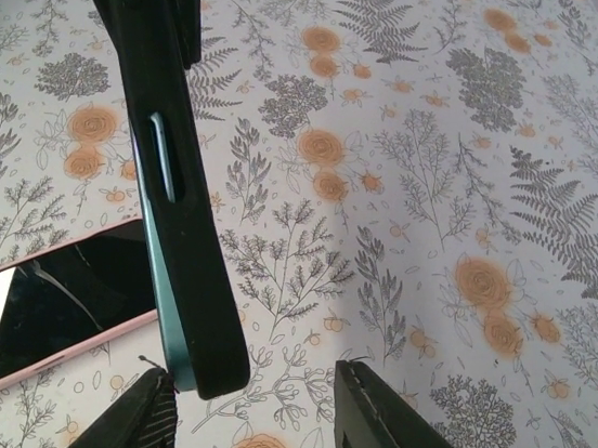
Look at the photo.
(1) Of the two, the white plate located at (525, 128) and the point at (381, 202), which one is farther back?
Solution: White plate not found.
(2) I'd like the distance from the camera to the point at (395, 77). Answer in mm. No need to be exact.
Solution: 485 millimeters.
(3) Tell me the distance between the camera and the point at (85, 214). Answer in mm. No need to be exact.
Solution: 331 millimeters.
